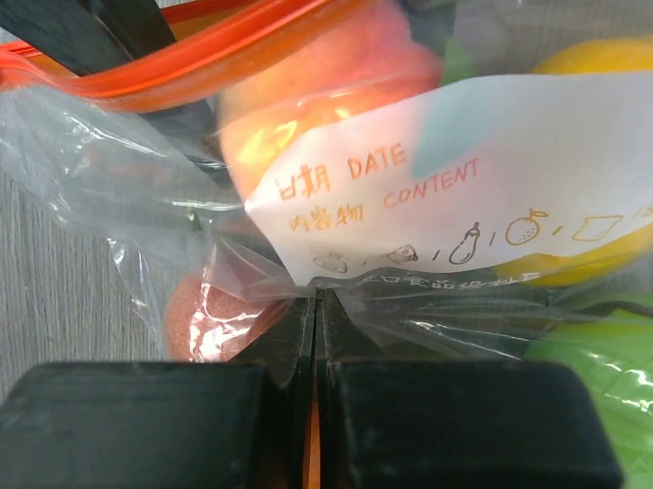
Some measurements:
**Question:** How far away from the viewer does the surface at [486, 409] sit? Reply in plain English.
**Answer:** The distance between the lens and the surface at [486, 409] is 3.2 cm.

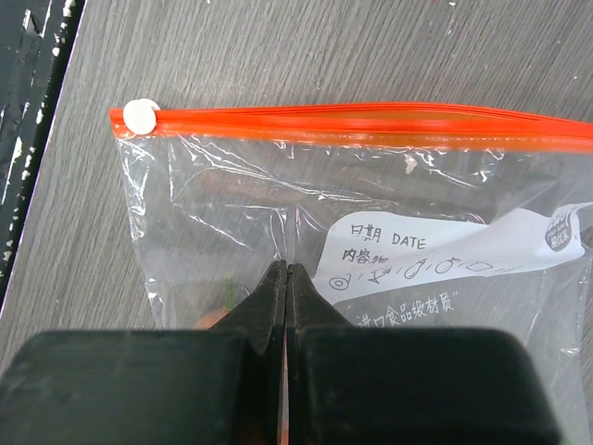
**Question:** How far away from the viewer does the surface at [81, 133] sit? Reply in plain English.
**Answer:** The distance between the lens and the surface at [81, 133] is 20.0 cm.

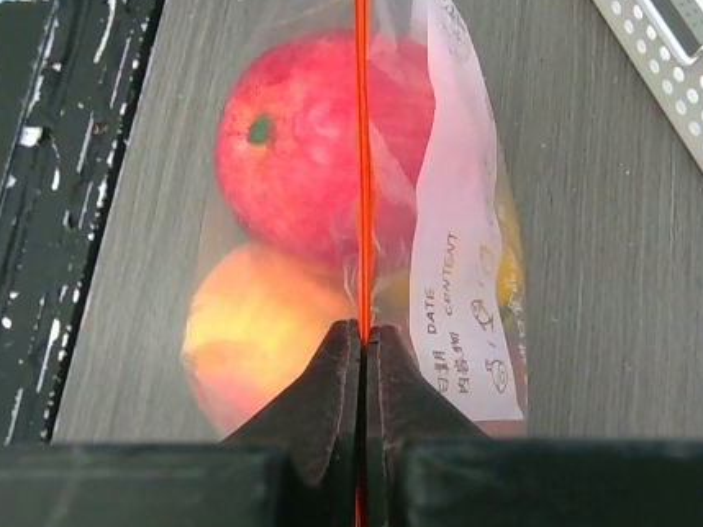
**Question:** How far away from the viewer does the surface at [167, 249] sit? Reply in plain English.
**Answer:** The distance between the lens and the surface at [167, 249] is 38.2 cm.

